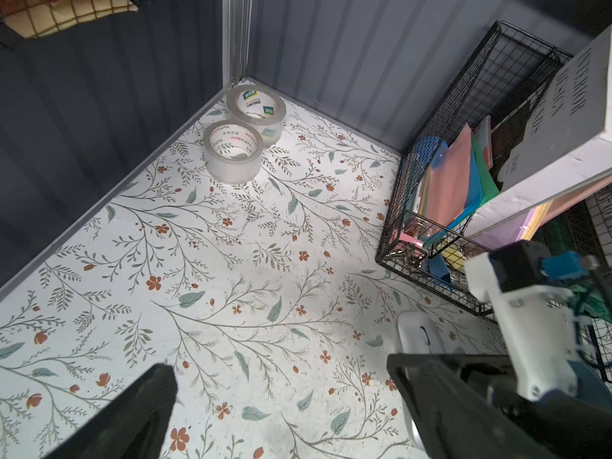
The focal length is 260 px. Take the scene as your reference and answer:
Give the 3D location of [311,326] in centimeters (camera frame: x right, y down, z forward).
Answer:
(0.6, 12.2, 34.8)

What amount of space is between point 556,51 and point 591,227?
247 mm

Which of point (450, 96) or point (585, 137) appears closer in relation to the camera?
point (585, 137)

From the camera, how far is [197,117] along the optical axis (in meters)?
0.548

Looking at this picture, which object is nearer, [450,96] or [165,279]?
[165,279]

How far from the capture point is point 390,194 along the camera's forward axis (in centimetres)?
52.3

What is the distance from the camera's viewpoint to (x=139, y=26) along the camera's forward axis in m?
0.343

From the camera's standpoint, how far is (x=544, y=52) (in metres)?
0.420

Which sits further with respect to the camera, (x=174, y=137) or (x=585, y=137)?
(x=174, y=137)

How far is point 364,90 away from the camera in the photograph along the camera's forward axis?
1.849 ft

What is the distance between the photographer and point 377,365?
34.8 cm

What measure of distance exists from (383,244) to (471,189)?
15.1 cm

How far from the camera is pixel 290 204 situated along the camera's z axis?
443 mm

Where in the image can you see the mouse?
(418, 331)

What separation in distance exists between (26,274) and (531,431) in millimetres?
481

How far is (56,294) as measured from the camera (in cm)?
28.2

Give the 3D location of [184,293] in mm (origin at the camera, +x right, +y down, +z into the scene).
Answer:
(-157, 78, 323)

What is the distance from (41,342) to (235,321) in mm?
202

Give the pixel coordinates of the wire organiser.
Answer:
(439, 255)
